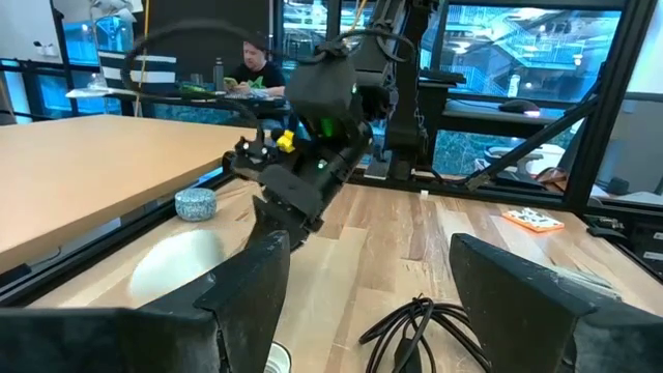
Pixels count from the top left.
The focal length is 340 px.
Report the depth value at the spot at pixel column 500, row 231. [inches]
23.2in.
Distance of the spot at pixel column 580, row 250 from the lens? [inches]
21.3in.
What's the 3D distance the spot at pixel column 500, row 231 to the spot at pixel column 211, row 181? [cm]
57.6cm.
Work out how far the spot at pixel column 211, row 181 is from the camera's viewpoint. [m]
0.715m.
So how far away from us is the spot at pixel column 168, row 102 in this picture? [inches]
89.9in.
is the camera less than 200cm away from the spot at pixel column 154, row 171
Yes.
